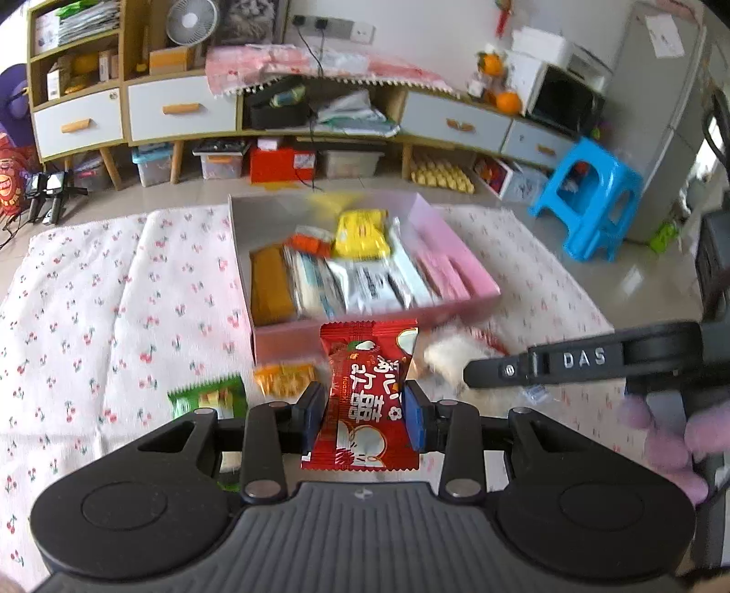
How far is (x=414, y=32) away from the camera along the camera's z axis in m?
0.992

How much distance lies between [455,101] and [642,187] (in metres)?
0.903

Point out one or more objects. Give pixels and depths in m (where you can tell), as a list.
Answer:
- pink box [319,335]
- blue stool [588,196]
- table stand low cabinets [182,109]: 0.795 m
- red snack packet [365,392]: 0.137 m
- green packet [207,397]: 0.198 m
- purple glove [675,447]

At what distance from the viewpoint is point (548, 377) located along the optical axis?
0.125 m

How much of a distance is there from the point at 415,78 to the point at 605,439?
114.6 centimetres

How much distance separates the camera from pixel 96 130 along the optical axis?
2.357 feet

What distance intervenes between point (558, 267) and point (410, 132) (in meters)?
0.857

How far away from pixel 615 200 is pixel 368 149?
0.988 meters

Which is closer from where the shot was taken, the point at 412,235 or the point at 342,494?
the point at 342,494

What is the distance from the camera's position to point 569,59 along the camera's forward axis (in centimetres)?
85.0

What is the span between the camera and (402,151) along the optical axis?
1.258 meters

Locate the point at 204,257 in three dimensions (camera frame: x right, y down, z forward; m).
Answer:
(-0.171, -0.056, 0.337)

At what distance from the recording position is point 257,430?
82 mm

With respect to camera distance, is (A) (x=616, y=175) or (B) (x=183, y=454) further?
(A) (x=616, y=175)

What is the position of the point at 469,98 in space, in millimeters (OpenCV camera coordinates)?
(397, -780, 1029)

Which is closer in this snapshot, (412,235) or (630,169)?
(412,235)

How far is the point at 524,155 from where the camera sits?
1245mm

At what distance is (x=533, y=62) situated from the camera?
36.63 inches
